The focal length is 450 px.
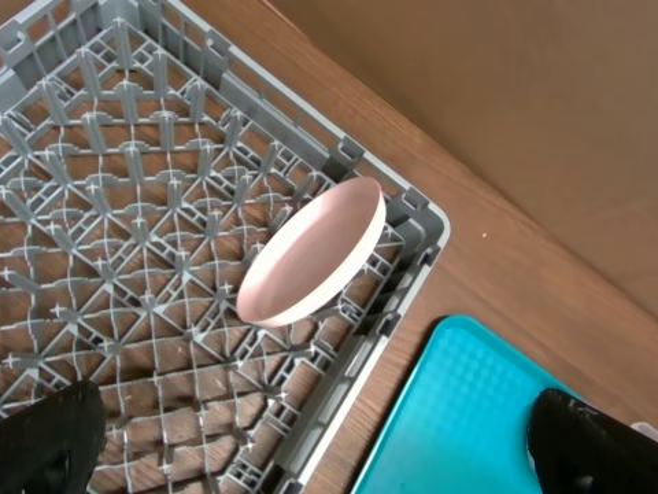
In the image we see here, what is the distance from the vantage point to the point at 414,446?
21.38 inches

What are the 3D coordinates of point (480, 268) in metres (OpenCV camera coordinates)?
(0.218, 0.031, 0.645)

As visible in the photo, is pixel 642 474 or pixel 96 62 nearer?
pixel 642 474

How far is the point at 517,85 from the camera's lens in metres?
0.537

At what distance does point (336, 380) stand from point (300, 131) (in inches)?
11.47

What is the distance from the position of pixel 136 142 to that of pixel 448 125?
424mm

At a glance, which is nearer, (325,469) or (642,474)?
(642,474)

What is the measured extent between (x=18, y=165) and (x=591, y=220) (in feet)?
2.407

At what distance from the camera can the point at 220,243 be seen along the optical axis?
0.524m

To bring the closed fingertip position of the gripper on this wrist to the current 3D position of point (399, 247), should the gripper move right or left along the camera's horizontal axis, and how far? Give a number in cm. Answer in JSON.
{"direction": "right", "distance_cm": 9.4}

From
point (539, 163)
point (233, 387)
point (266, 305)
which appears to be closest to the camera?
point (266, 305)

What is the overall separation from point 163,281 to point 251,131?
0.219 meters

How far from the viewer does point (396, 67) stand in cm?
61.8

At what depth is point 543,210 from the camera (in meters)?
0.678

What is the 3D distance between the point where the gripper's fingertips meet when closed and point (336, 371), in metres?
0.420

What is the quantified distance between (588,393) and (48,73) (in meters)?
0.821

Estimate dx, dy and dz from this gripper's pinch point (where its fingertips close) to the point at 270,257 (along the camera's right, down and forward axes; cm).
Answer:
(-6.2, -2.3, 40.1)

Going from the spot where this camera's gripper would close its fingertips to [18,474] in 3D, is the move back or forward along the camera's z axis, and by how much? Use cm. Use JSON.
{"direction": "back", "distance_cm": 2.7}

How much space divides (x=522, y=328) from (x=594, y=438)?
618mm

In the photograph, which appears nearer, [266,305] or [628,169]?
[266,305]

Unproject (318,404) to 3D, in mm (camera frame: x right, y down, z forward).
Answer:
(-11, 169, 478)

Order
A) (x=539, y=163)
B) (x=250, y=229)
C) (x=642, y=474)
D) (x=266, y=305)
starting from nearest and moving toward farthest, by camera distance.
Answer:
(x=642, y=474)
(x=266, y=305)
(x=250, y=229)
(x=539, y=163)

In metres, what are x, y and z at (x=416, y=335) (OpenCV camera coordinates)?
(0.113, 0.116, 0.585)

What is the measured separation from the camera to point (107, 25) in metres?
0.523

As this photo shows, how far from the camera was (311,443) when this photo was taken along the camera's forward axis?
1.382 ft

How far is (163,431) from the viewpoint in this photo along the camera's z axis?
1.496 feet

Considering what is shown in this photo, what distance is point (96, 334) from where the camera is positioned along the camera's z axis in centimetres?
45.3
